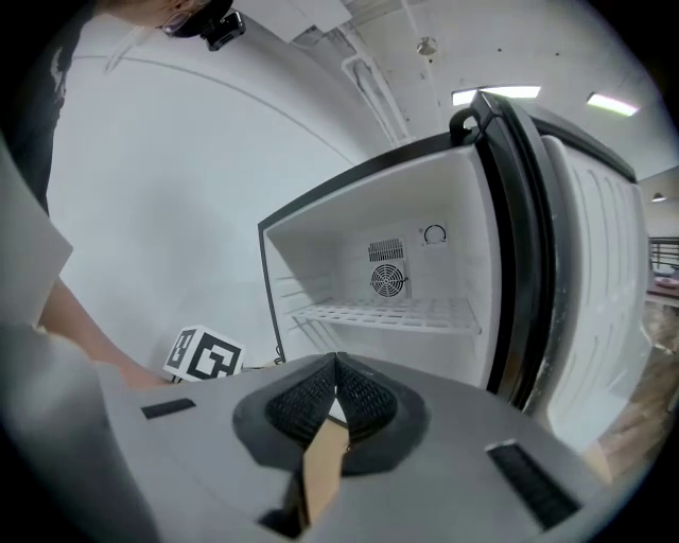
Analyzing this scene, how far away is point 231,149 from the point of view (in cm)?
50.2

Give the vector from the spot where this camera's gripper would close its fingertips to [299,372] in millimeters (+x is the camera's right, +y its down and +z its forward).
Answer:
(-16, 5, -24)

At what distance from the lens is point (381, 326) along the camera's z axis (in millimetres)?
223

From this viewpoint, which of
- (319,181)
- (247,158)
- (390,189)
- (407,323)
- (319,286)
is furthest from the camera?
(319,181)

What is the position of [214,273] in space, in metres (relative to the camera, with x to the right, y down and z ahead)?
(-0.426, 0.004, 0.465)

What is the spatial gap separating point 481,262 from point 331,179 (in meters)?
0.207

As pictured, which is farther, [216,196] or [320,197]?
[216,196]

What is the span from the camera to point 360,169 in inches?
6.85

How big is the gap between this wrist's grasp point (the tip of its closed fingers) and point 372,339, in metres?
0.361

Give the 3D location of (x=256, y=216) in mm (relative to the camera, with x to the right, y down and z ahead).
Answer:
(-353, -232, 611)

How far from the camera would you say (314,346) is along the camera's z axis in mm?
396

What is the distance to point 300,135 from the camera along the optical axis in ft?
2.790

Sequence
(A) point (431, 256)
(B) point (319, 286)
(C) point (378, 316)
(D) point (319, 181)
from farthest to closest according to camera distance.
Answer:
(D) point (319, 181), (B) point (319, 286), (A) point (431, 256), (C) point (378, 316)

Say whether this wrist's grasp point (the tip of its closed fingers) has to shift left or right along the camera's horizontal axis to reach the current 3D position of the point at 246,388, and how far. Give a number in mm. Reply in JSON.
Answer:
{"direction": "left", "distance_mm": 39}

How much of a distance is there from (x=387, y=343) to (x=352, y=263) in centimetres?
23.5

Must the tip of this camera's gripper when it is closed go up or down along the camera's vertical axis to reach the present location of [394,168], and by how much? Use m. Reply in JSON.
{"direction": "up", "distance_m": 0.166}

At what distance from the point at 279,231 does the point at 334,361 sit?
28.2 centimetres

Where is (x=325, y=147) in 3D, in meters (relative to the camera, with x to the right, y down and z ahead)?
(-0.115, -0.972, 1.068)

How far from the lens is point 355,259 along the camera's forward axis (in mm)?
427

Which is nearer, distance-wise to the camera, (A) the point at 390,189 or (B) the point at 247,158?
(A) the point at 390,189

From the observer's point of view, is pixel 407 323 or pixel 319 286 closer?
pixel 407 323

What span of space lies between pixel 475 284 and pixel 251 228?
709 mm

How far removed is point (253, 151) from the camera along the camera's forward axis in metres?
0.588

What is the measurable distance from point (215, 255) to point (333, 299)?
434 millimetres

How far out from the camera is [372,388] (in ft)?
0.236

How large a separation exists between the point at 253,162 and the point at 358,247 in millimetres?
642

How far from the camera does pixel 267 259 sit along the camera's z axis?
1.059 feet
